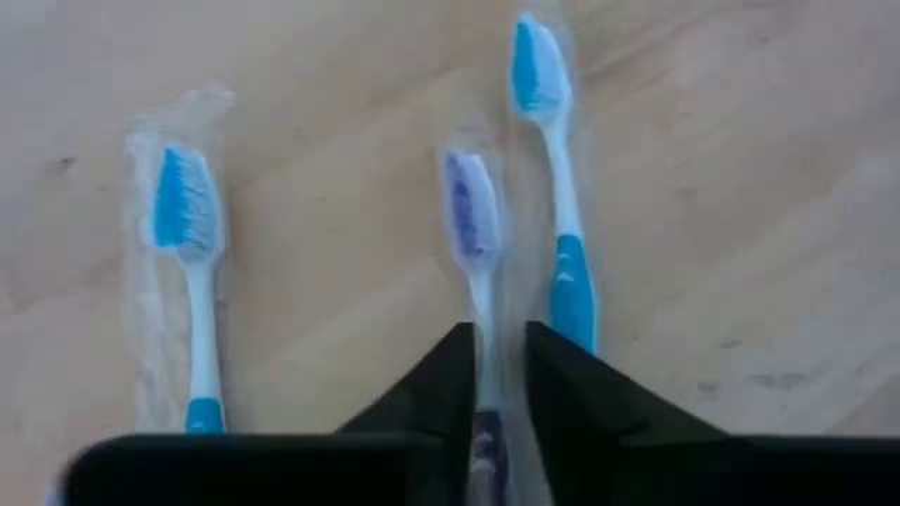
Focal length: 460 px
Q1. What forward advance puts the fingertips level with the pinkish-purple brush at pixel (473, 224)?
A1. approximately 0.023 metres

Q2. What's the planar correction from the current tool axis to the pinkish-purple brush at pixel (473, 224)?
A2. left by 0.005 metres; up by 0.021 metres

